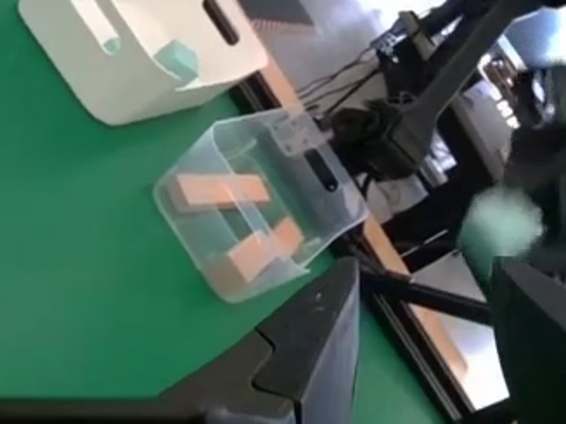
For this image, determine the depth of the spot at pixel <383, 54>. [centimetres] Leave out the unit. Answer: 117.2
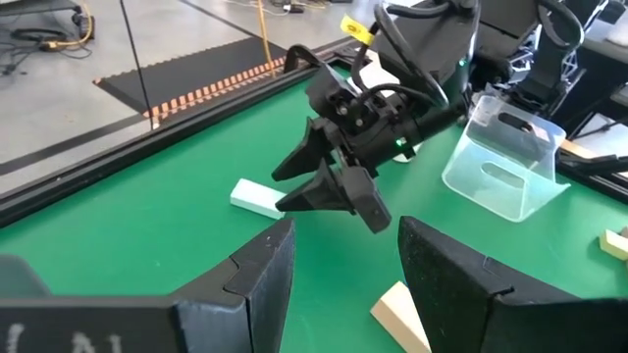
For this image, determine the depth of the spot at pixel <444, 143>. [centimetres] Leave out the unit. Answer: 55.1
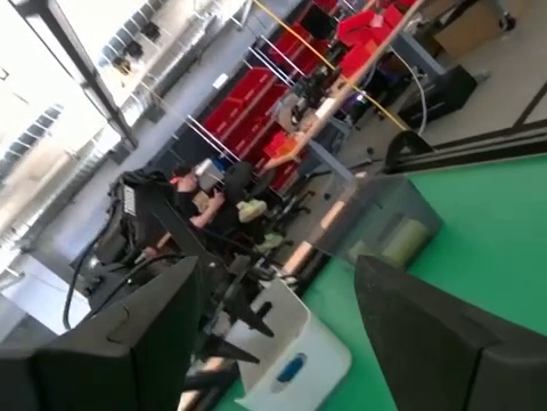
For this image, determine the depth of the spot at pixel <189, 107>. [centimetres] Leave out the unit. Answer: 399.3
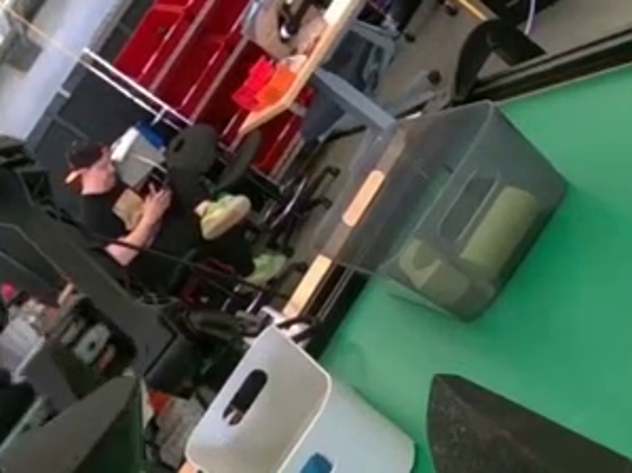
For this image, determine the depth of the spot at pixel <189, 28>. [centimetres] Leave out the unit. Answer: 360.4
